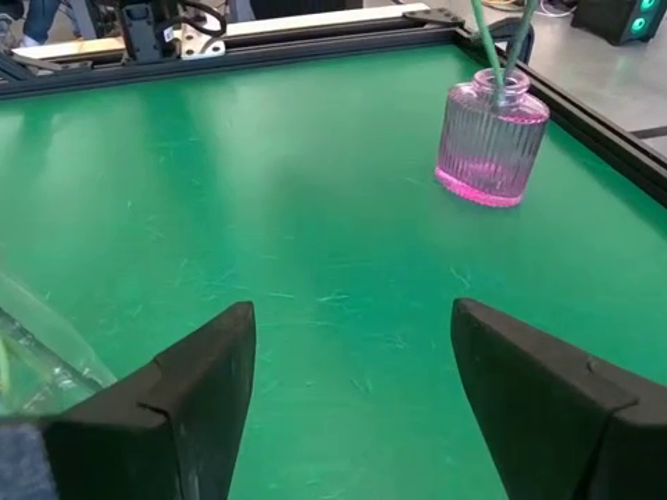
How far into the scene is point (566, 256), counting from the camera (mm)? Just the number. 294
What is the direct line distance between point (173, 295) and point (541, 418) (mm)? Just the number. 235
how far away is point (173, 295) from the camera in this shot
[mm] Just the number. 268
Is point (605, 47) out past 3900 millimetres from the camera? no
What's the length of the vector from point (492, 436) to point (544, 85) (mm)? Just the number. 445
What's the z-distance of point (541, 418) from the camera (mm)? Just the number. 72
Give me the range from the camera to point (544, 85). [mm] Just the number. 448
